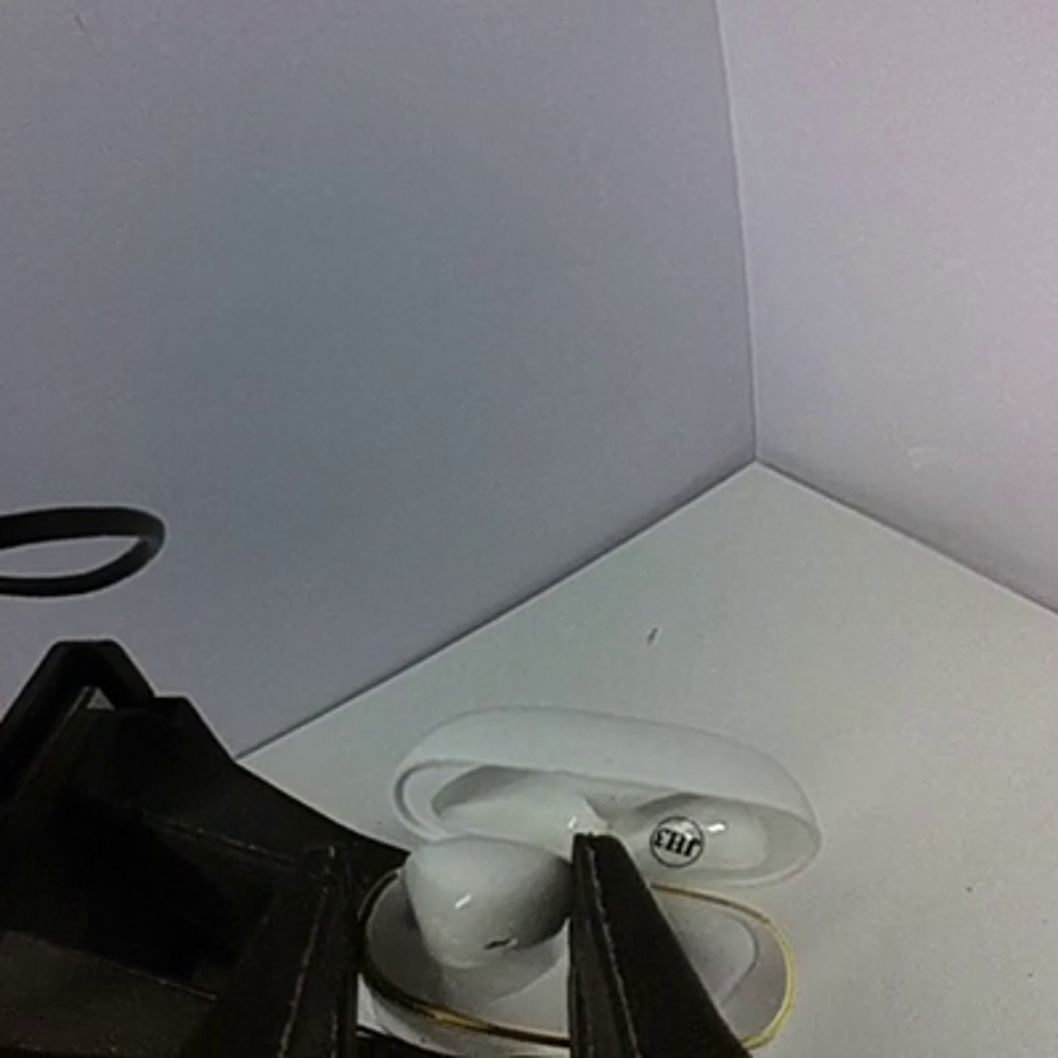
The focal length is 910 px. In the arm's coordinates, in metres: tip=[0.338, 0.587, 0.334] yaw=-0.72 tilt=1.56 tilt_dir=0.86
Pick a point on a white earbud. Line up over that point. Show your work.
White earbud: at (486, 900)
Where the gripper would land: (463, 888)
Gap right in the image ≈ 0.004 m
Gap up in the image ≈ -0.006 m
Image right, in the arm's axes = (cos(yaw), sin(yaw)) = (cos(-0.72), sin(-0.72)) = (0.752, -0.659)
Image up, in the arm's axes = (-sin(yaw), cos(yaw)) = (0.659, 0.752)
Move = gap right * image right + gap up * image up = 0.004 * (0.752, -0.659) + (-0.006) * (0.659, 0.752) = (-0.001, -0.007) m
Goal = tip + move = (0.338, 0.587) + (-0.001, -0.007) = (0.337, 0.580) m
Length of the move = sqrt((-0.001)^2 + (-0.007)^2) = 0.007 m
Lined up already (within 0.02 m)? 0.007 < 0.02, so yes
